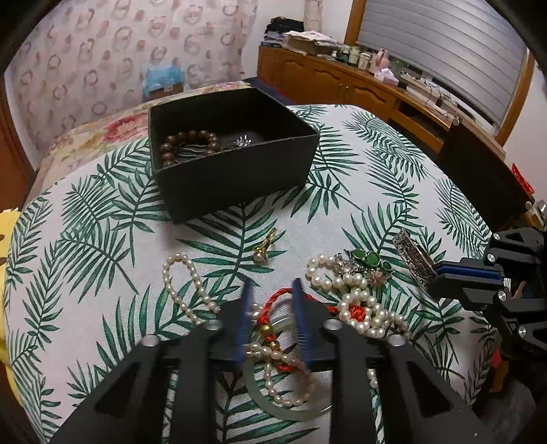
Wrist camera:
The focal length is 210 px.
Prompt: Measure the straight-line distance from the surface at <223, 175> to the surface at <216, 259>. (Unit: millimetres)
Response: It's about 60 millimetres.

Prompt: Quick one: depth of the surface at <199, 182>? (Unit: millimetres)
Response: It's roughly 134 millimetres from the lens.

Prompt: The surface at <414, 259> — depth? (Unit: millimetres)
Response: I'd estimate 103 millimetres.

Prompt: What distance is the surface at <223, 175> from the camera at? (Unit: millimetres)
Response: About 140 millimetres.

